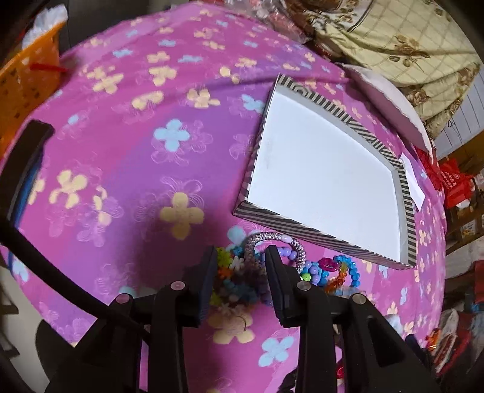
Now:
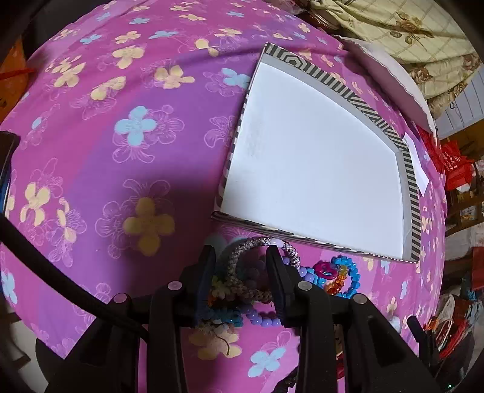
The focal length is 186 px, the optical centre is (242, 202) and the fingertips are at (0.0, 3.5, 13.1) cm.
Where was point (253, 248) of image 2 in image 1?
[267, 239]
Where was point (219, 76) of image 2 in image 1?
[239, 101]
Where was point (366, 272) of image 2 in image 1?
[365, 273]
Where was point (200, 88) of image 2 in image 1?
[225, 110]
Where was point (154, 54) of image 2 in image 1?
[184, 76]
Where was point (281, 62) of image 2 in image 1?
[291, 92]
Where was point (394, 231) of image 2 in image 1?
[391, 239]
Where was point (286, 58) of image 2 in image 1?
[294, 88]
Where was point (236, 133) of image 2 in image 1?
[257, 146]
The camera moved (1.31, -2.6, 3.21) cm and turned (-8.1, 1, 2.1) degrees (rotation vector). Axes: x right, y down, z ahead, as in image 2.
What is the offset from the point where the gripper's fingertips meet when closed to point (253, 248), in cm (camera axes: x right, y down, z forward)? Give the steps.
In image 1: (267, 239)
Lens distortion: small
Corrected for the turn = (267, 239) rotated by (8.1, -1, -2.1) degrees = (264, 211)
Parallax in y = 211 − 248 = -37 px
Pixels from centre = 211 − 202 = 9 px
Depth = (focal length × move down − pixels from centre × move ahead) ÷ parallax = (186 × (-2.6) − 9 × 3.21) ÷ (-37) = (-483.6 − 28.89) ÷ (-37) = -512.49 ÷ (-37) = 13.9 cm
Right of the camera = (x − centre x) × depth ÷ focal length = (253 − 242) × 13.9 ÷ 186 = 0.8 cm
Down from the camera = (y − centre y) × depth ÷ focal length = (248 − 202) × 13.9 ÷ 186 = 3.4 cm
Offset = (right, down, depth) − fingertips = (0.8, 3.4, 13.9) − (0.0, 3.5, 13.1) = (0.8, -0.1, 0.8) cm
Is that point where the fingertips would close? maybe
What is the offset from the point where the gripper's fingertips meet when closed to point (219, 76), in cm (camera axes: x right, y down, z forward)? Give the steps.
In image 1: (239, 101)
Lens distortion: too large to triangulate
Depth ≈ 17.5 cm
Right of the camera ≈ -2.6 cm
Down from the camera ≈ -14.4 cm
Offset = (right, down, depth) − fingertips = (-2.6, -14.4, 17.5) − (0.0, 3.5, 13.1) = (-2.6, -17.9, 4.4) cm
Is that point where the fingertips would close? no
